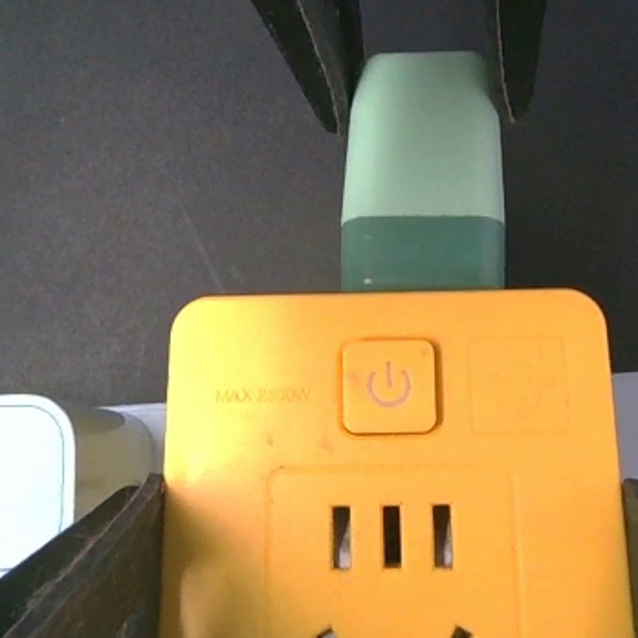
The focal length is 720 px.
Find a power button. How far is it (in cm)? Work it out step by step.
Position in the image: (389, 373)
Edge pixels: (389, 340), (389, 433)
Span in pixels = 433 − 340 = 93 px
Physical span ≈ 1.2 cm
Distance from the camera = focal length × physical span ÷ span in pixels = 720 × 1.2 ÷ 93 = 9.3 cm
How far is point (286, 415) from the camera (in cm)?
9.3
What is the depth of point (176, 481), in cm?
9.1
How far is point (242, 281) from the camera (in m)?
0.184
